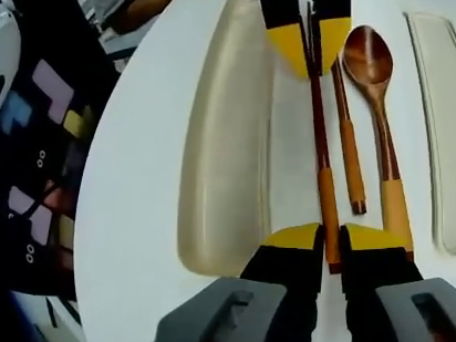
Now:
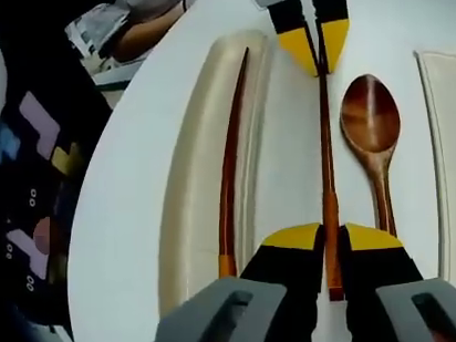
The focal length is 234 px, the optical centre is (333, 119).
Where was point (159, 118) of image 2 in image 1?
[176, 68]
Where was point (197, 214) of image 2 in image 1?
[217, 142]
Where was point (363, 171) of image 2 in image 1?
[363, 97]
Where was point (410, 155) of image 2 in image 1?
[402, 91]
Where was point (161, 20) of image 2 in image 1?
out of view
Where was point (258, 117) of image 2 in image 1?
[271, 60]
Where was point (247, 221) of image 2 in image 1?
[265, 143]
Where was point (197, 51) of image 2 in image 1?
[208, 11]
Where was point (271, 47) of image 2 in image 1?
hidden
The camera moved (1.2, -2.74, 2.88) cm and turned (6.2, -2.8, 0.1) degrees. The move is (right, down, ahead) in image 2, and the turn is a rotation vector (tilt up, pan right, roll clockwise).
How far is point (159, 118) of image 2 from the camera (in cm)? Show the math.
Same point in image 1: (176, 68)
Lens distortion: too large to triangulate
Depth ≈ 16.1 cm
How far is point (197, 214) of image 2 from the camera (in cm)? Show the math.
Same point in image 1: (217, 142)
Lens distortion: too large to triangulate
Depth ≈ 12.0 cm
